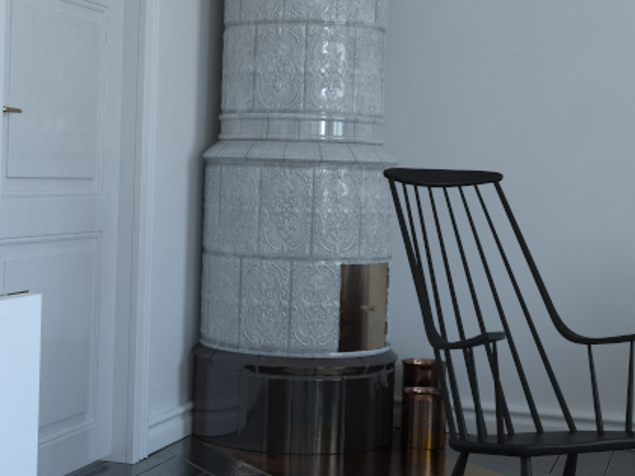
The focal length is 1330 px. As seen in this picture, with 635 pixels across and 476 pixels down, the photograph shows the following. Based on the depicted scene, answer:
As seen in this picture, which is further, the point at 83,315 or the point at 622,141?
the point at 622,141

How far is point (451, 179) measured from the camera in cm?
375

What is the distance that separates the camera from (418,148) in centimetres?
517

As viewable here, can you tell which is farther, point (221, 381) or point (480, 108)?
point (480, 108)

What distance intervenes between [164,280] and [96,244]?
0.46 meters

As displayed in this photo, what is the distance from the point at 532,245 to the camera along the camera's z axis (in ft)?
16.6

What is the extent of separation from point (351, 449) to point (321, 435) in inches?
5.1

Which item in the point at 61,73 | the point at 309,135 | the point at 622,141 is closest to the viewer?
the point at 61,73

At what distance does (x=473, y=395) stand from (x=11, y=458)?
1.16 metres

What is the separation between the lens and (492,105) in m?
5.09

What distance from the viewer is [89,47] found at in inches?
161

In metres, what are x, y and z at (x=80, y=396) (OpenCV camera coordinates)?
(-0.75, 0.50, 4.16)

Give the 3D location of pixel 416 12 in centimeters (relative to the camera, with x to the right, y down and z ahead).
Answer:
(38, -87, 515)

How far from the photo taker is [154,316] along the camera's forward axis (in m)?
4.57

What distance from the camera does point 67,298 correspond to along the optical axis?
4.03 metres

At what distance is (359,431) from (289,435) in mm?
258

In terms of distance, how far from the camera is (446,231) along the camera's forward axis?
516 cm

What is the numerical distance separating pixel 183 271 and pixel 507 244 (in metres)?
1.24

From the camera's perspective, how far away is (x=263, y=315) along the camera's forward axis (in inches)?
183

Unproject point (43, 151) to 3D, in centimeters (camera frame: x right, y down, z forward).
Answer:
(-80, -25, 384)

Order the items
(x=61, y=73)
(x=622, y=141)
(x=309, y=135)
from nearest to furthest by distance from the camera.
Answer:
(x=61, y=73)
(x=309, y=135)
(x=622, y=141)

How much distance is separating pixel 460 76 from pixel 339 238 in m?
0.90

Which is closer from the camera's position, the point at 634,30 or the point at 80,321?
the point at 80,321
